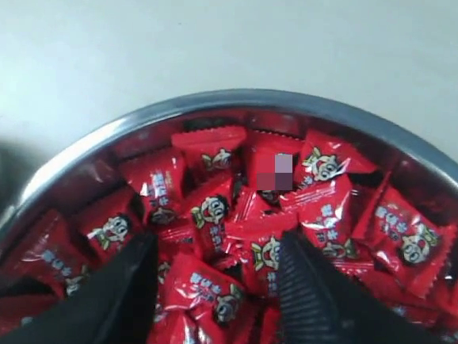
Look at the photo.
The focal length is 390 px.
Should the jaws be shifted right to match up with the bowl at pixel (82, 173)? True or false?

false

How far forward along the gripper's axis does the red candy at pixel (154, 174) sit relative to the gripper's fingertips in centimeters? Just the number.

5.4

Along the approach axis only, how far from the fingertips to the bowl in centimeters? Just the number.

4.7

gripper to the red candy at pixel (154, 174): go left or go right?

left

